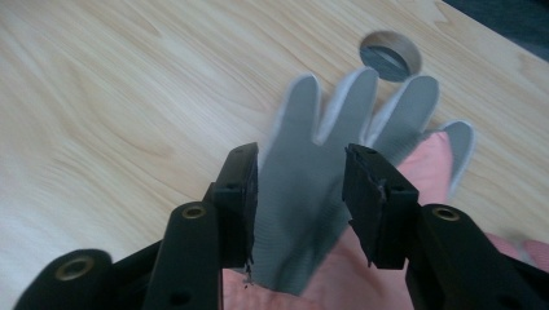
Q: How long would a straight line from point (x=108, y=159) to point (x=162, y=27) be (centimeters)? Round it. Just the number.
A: 11
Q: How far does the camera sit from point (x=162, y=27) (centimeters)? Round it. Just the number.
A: 21
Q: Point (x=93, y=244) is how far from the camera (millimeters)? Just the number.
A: 152
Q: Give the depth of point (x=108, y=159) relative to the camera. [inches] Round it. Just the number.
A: 7
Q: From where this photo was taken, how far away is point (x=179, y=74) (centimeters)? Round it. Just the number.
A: 20
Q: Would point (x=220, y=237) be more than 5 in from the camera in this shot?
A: No
